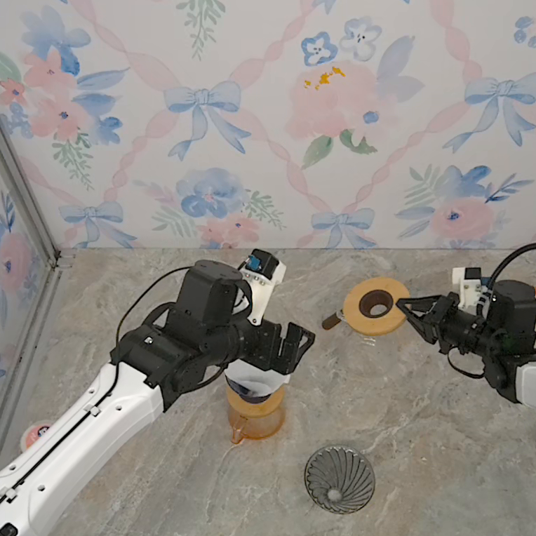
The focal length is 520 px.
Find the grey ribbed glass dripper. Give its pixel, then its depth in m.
(339, 478), 0.858 m
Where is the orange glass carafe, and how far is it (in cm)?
(251, 416), 87.0 cm
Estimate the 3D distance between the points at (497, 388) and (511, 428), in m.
0.284
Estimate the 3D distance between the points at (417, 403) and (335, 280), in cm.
33.6
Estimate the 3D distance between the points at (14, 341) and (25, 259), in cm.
18.4
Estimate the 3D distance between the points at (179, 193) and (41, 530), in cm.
82.7
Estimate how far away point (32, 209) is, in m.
1.137
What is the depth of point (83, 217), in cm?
119.3
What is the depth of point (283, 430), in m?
0.950
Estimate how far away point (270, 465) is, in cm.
90.9
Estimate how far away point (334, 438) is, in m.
0.942
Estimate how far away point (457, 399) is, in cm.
99.2
